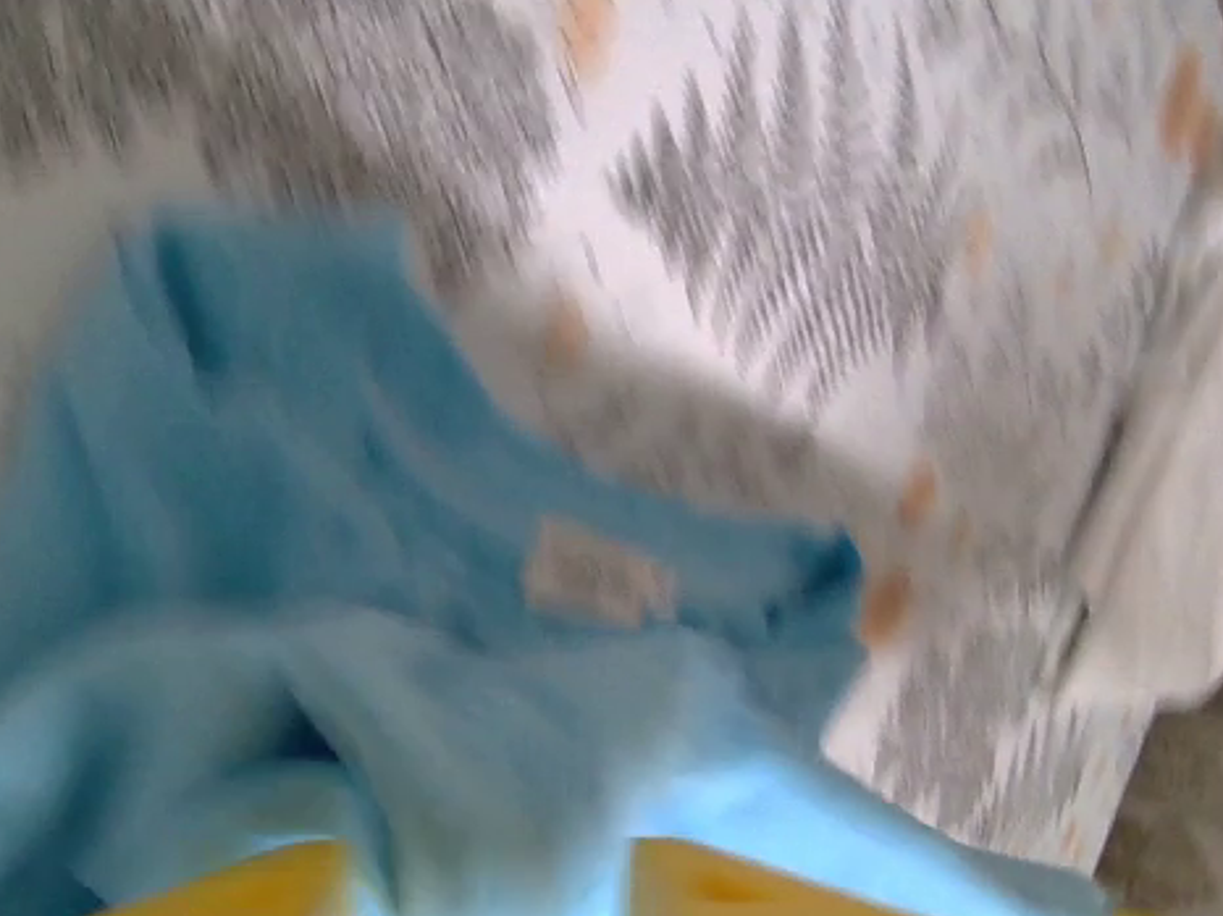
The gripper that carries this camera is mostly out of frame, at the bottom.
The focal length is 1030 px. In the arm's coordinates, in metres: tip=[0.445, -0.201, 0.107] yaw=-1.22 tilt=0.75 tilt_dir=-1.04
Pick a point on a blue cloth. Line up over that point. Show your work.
Blue cloth: pixel (242, 628)
Where the gripper would land: (196, 679)
Gap right in the image ≈ 0.010 m
Gap up in the image ≈ 0.003 m
Image right, in the arm's axes = (cos(yaw), sin(yaw)) = (cos(-1.22), sin(-1.22)) = (0.344, -0.939)
Image up, in the arm's axes = (-sin(yaw), cos(yaw)) = (0.939, 0.344)
Move = gap right × image right + gap up × image up = 0.010 × (0.344, -0.939) + 0.003 × (0.939, 0.344) = (0.006, -0.008) m
New position = tip + move = (0.445, -0.201) + (0.006, -0.008) = (0.451, -0.209) m
Length of the move = √(0.006² + (-0.008)²) = 0.010 m
Already lined up (within 0.02 m)? 0.010 < 0.02, so yes
